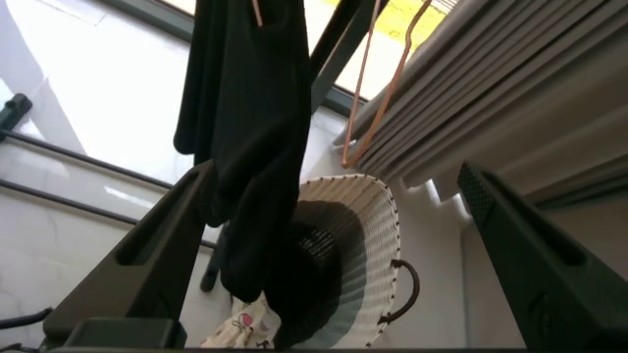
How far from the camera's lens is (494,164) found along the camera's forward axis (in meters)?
1.142

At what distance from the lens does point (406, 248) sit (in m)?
1.251
